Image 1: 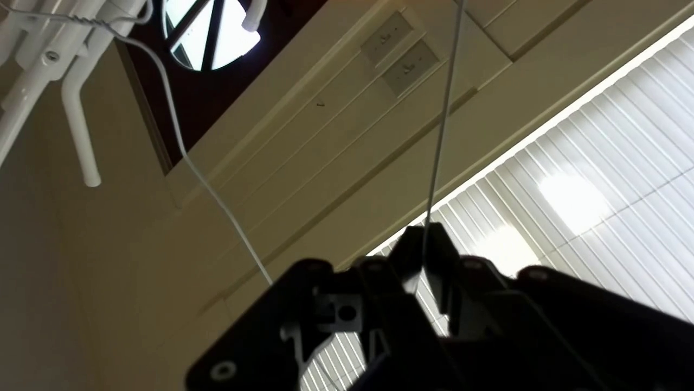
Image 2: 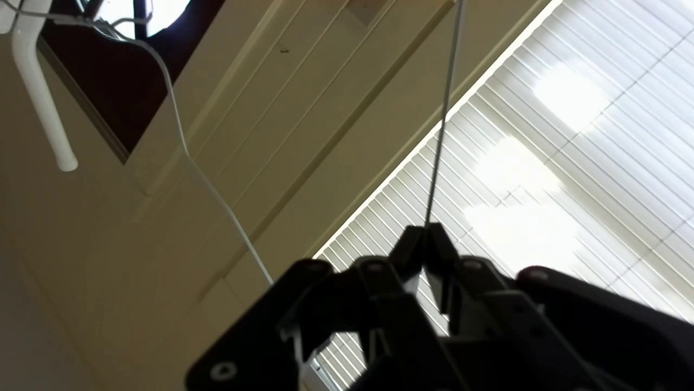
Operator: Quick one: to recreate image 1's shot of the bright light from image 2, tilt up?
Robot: yes
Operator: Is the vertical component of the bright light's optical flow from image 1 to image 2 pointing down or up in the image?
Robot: up
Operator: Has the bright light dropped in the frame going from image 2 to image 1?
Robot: yes
